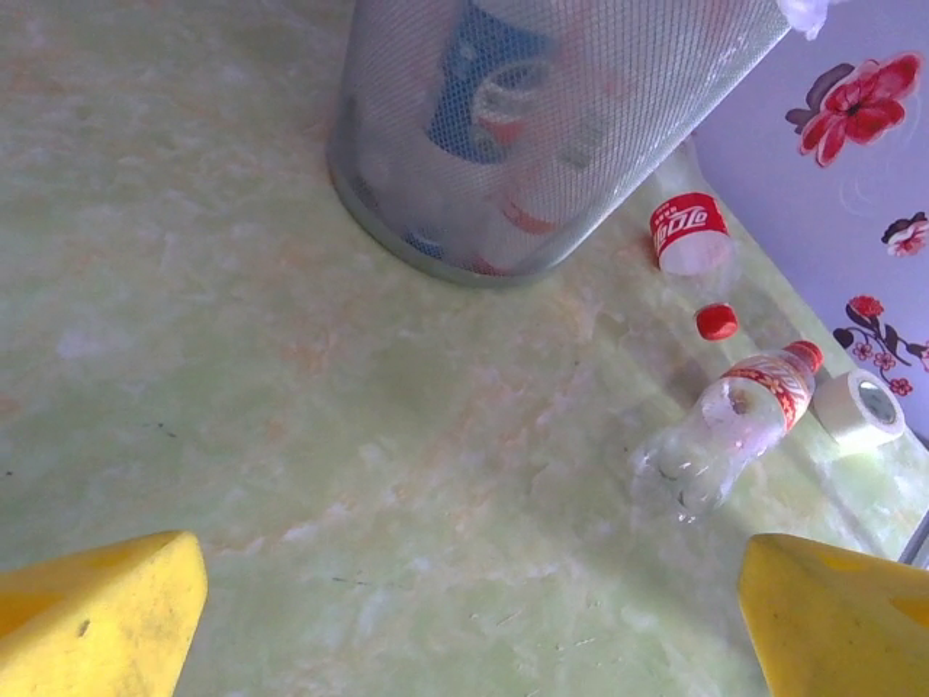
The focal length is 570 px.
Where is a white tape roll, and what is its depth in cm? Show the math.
Position in the image: (860, 413)
Edges: (840, 376), (876, 446)
Apparent size = sqrt((876 - 840)^2 + (446 - 376)^2) = 79 px
True size ≈ 6.7 cm
Distance = focal length * true size / apparent size = 570 * 6.7 / 79 = 48.3 cm
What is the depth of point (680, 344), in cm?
48.7
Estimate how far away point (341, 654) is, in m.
0.273
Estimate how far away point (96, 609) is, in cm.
6.7
